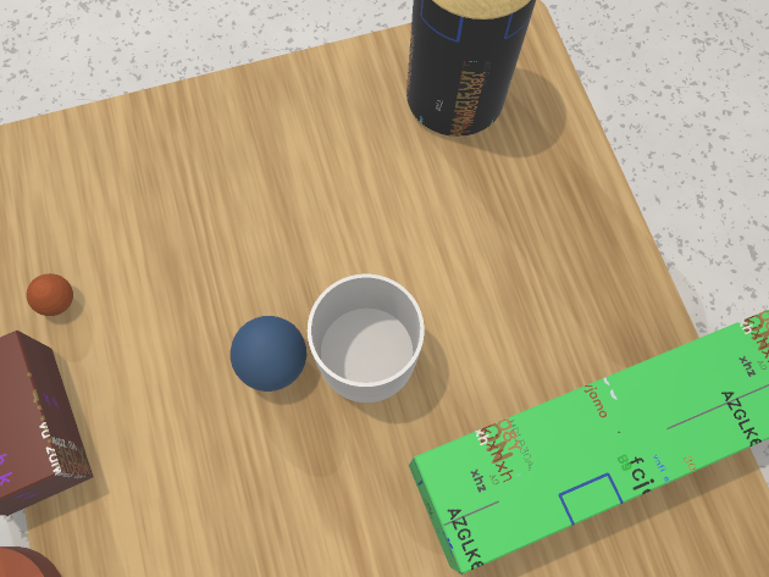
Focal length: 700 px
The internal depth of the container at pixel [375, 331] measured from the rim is 5 cm.
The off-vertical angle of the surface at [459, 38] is 0 degrees.
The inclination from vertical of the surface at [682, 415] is 90 degrees.
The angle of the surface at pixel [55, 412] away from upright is 0 degrees.
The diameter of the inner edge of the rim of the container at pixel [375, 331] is 6 cm.
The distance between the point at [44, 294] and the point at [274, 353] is 14 cm.
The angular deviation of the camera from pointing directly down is 19 degrees.
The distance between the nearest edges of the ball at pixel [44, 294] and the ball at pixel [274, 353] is 10 cm.
